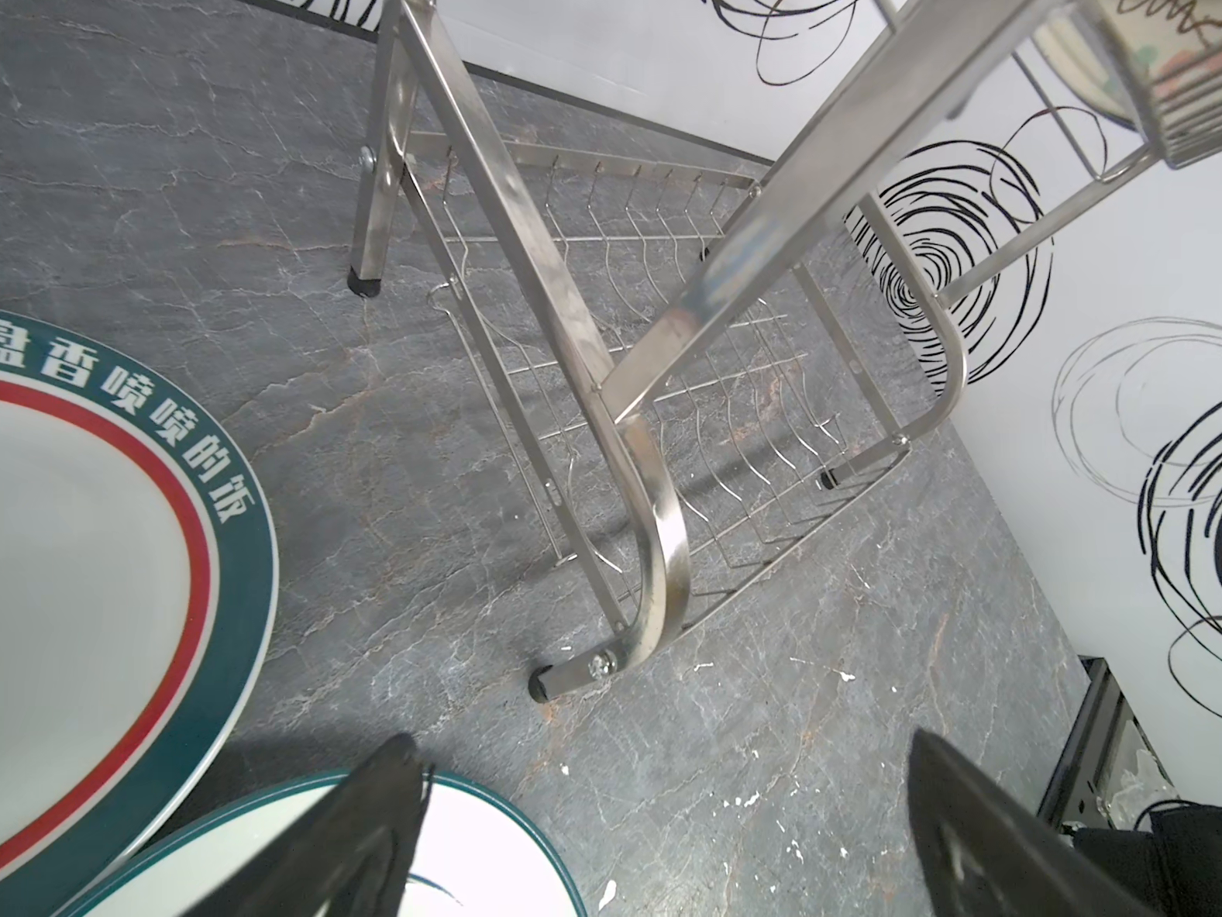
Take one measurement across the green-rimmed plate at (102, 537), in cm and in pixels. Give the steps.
Actual size ≈ 16.6 cm
Edges: (103, 345), (103, 873)
Size in pixels = 873 − 345 = 528 px
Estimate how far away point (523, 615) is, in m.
0.271
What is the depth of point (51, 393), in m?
0.190
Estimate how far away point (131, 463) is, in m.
0.198
